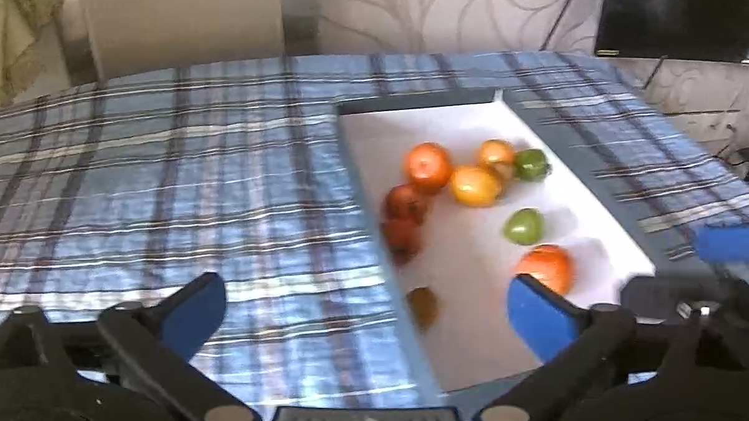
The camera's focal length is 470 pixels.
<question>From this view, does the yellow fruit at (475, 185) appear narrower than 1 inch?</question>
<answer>No</answer>
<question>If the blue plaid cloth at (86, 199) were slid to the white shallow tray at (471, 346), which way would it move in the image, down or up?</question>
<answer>down</answer>
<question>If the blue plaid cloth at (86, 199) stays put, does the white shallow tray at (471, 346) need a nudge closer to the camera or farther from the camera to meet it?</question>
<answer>farther</answer>
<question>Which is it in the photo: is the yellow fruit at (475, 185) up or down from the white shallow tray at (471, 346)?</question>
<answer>up</answer>
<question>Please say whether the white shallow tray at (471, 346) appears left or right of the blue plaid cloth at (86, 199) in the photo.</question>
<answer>right</answer>
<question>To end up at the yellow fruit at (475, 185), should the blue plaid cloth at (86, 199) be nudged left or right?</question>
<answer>right</answer>
